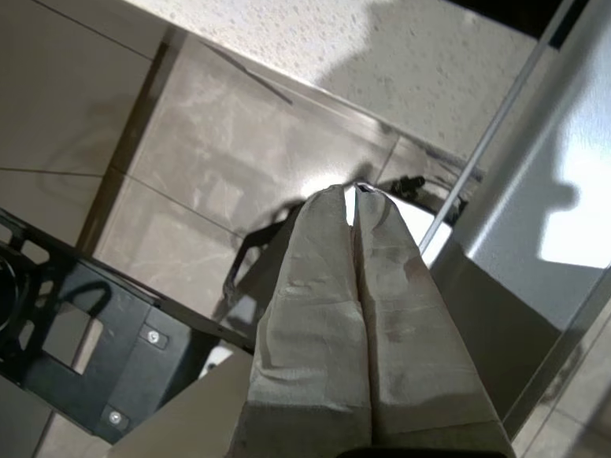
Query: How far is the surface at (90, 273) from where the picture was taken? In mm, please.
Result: Around 467 millimeters.
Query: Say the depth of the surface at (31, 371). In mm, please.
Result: Depth: 488 millimeters.
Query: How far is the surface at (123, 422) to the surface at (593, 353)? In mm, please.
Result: Around 1038 millimeters, point to point.
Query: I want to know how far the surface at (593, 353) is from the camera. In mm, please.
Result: 1121 millimeters or so.
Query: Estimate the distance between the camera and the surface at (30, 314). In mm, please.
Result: Its depth is about 483 millimeters.
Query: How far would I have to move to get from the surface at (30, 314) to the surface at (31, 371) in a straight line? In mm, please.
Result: About 57 millimeters apart.
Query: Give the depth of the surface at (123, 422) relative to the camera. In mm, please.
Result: I'd estimate 474 millimeters.
